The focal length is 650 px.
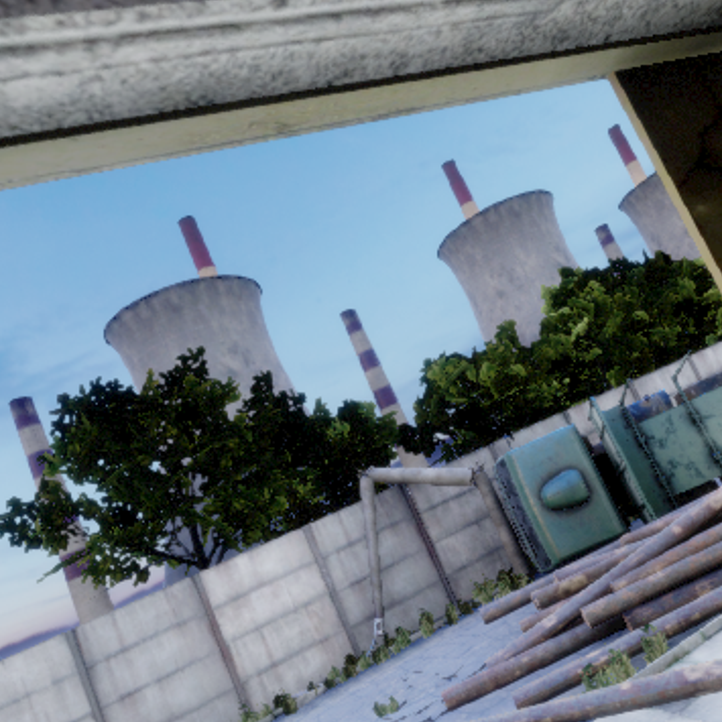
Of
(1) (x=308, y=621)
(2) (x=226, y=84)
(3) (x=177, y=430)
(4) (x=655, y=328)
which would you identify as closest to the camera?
(2) (x=226, y=84)

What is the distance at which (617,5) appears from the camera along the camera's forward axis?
43.0 inches

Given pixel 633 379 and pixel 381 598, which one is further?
pixel 633 379

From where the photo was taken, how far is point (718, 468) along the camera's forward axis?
15252mm

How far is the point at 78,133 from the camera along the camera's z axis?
0.86 m

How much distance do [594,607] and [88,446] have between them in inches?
510

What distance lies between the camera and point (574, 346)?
76.4 feet

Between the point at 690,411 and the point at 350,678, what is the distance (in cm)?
1066

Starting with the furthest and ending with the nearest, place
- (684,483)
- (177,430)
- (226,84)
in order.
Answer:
(177,430) > (684,483) > (226,84)

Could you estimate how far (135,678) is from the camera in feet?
50.1

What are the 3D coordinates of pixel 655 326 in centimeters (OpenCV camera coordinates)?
(1183, -133, 2503)

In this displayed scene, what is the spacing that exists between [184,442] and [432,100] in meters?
18.8

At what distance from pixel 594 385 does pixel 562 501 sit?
1005 centimetres

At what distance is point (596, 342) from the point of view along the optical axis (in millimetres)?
24381

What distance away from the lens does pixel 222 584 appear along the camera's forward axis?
1633 cm

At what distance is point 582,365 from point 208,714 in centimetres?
1527

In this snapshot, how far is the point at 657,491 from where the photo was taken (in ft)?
51.0

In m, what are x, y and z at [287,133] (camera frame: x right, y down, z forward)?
(-0.11, -0.34, 1.02)

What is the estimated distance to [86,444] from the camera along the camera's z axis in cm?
1866

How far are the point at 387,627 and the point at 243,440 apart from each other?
6.49 metres

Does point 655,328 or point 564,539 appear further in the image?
point 655,328

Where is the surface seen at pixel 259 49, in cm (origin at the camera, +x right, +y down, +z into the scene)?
(-13, -40, 88)

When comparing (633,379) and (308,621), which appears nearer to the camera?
(308,621)
